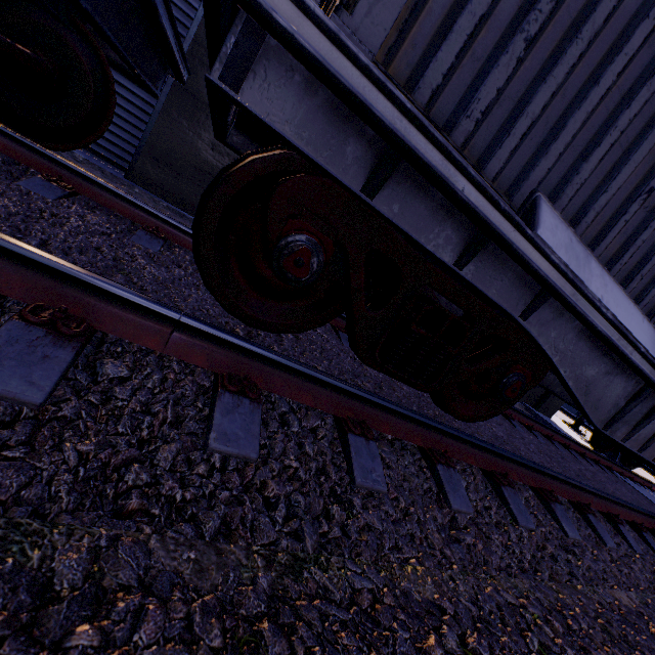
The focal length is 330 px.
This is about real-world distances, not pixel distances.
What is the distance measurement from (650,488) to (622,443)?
367 inches

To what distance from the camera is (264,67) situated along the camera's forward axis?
125 centimetres

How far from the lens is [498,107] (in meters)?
1.68

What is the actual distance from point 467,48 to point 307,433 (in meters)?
2.01

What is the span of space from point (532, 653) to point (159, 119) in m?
6.78

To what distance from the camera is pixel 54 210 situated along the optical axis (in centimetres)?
234

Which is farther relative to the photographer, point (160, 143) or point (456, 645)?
point (160, 143)

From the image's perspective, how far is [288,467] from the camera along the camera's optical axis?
148cm

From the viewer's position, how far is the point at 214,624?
837 mm

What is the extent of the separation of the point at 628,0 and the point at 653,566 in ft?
16.0

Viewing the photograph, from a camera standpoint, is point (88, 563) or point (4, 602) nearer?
point (4, 602)

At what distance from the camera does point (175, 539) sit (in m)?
1.00

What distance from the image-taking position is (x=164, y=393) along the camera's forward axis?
1.38m

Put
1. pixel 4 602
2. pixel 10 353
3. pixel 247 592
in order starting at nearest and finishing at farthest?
pixel 4 602 < pixel 247 592 < pixel 10 353

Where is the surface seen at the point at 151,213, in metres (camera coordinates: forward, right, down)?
(3.09, -1.66, -1.08)

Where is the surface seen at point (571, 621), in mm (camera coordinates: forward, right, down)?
(1748, 1303, 1571)

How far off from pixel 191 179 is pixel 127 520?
5.69 meters

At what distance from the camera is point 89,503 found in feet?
3.05

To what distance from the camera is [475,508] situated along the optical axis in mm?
2180

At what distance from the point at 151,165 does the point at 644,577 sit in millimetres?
7854

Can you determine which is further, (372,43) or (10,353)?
(372,43)

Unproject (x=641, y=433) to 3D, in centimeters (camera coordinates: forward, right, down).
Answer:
(339, 325, 110)

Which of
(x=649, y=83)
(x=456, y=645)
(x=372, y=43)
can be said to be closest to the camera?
(x=456, y=645)
